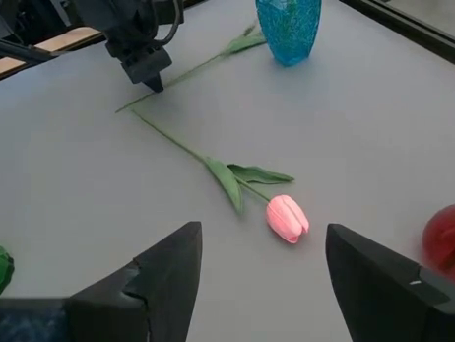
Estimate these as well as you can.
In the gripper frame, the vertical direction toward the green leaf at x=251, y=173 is down.
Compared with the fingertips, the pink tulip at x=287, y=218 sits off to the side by 3.6cm right.
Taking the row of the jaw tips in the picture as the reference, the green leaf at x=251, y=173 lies above it.
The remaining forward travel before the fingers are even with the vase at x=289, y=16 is 35.5cm.
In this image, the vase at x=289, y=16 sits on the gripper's right.
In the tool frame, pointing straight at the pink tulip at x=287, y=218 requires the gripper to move down.
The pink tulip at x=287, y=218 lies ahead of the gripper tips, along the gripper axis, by 16.9cm.
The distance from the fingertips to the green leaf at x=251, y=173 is 25.5cm.
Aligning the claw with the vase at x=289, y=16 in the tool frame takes 5.5cm right and 10.9cm up.
